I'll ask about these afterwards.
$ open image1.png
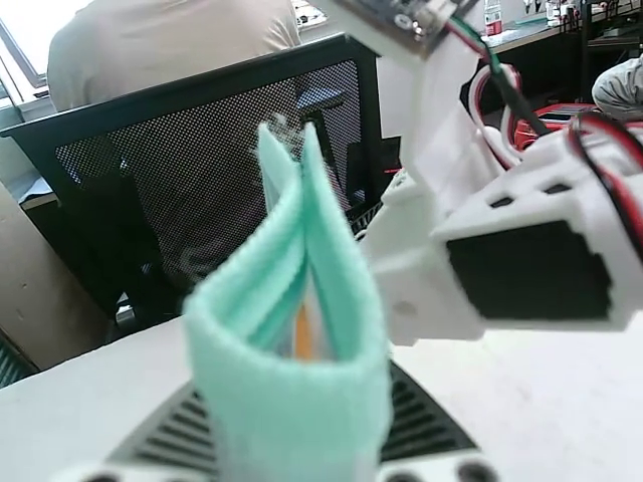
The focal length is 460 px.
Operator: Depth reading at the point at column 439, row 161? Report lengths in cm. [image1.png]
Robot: It's 15.0 centimetres away.
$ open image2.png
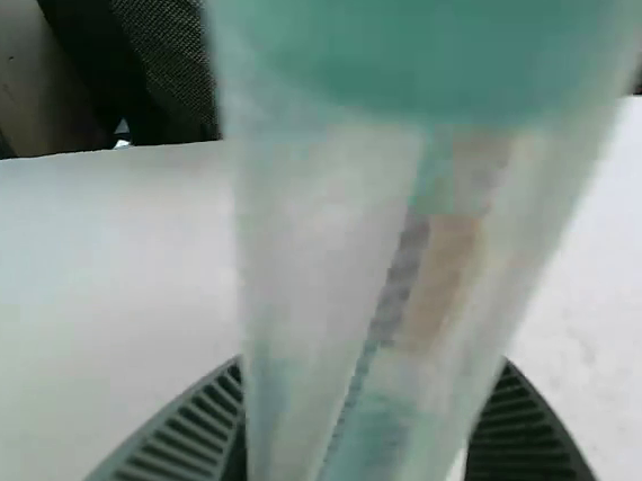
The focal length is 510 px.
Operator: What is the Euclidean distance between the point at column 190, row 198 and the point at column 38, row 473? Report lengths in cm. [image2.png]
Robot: About 17.5 centimetres, straight-line.
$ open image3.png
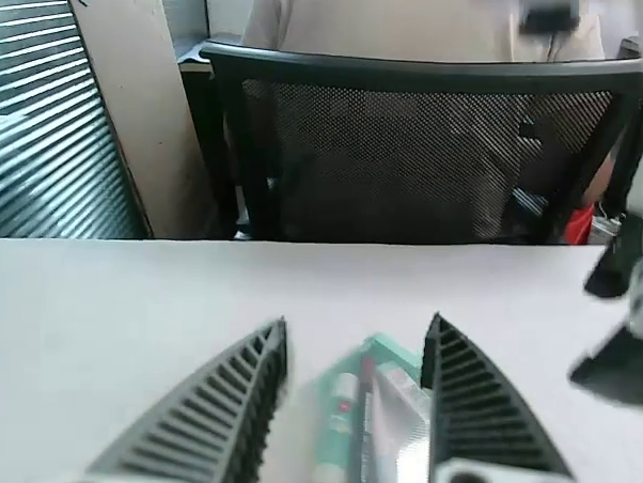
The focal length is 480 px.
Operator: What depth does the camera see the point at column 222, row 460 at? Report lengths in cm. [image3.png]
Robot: I'd estimate 8.5 centimetres.
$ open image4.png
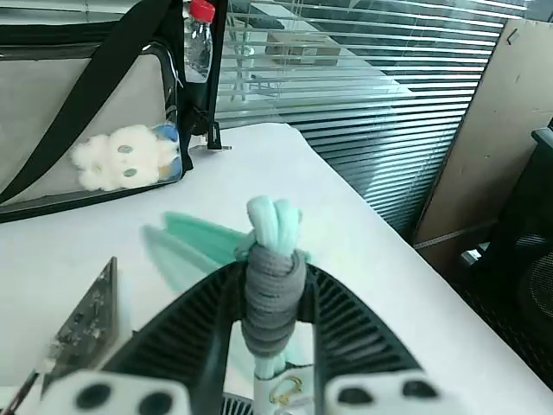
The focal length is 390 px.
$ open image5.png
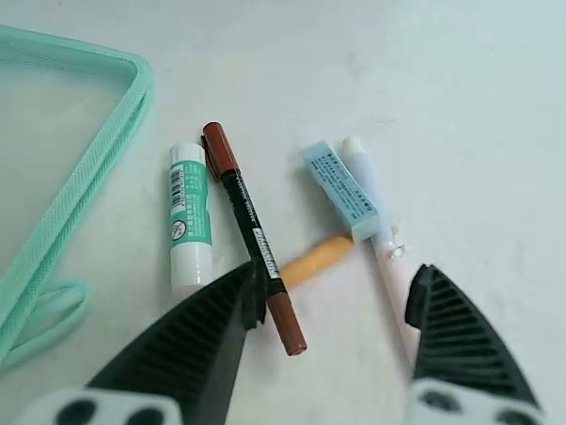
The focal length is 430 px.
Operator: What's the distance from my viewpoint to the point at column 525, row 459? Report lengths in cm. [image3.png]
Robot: Roughly 7.8 centimetres.
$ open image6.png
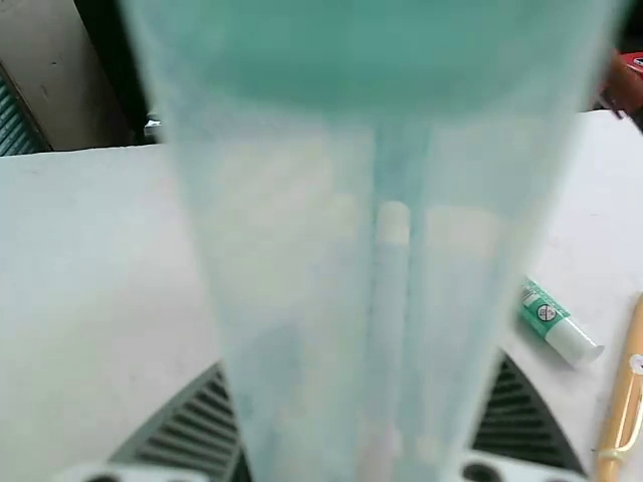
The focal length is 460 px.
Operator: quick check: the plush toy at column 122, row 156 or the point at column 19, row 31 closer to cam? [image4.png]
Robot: The point at column 19, row 31 is closest.
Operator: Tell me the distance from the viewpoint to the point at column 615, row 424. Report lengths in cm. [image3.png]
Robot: Roughly 31.3 centimetres.
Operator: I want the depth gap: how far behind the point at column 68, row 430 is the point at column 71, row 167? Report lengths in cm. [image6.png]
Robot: Around 13.0 centimetres deeper.
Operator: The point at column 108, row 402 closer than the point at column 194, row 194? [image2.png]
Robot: yes
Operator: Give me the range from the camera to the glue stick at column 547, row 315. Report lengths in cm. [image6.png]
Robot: It's 23.4 centimetres away.
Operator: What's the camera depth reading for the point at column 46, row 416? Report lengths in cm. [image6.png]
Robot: About 20.3 centimetres from the camera.
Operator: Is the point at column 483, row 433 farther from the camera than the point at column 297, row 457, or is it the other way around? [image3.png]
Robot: The point at column 297, row 457 sits farther back.
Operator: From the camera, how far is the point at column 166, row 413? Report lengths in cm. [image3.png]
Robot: Depth: 9.0 centimetres.
